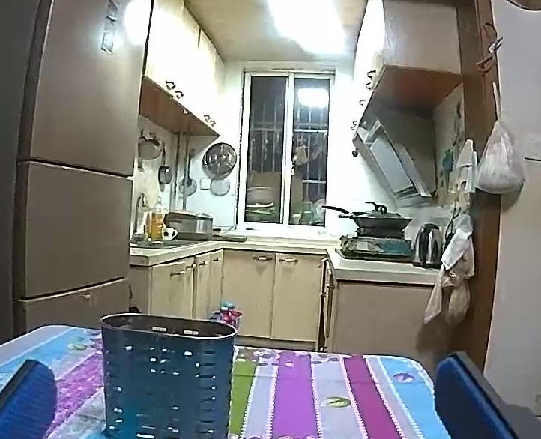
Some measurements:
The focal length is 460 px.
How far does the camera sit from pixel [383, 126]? 2433 millimetres
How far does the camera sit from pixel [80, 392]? 582 millimetres
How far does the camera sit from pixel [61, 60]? 1084 millimetres
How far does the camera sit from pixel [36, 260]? 1044 millimetres
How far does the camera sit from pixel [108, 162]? 1367 millimetres
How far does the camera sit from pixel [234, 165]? 3822 millimetres
